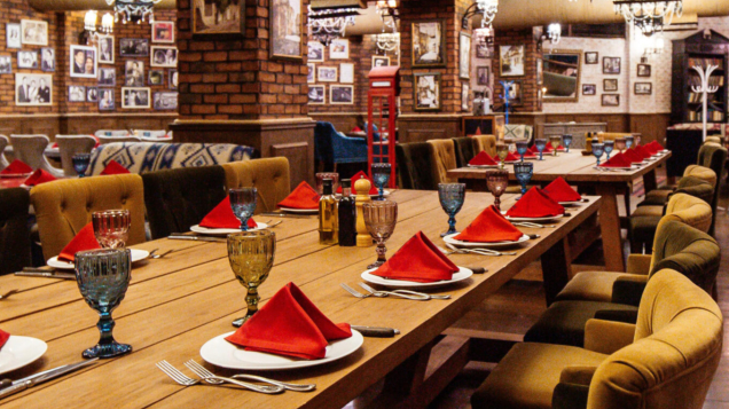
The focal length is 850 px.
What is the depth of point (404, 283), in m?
1.854
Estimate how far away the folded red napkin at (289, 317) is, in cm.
138.2
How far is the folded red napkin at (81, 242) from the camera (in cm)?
210.7
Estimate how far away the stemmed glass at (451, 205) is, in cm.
267.4
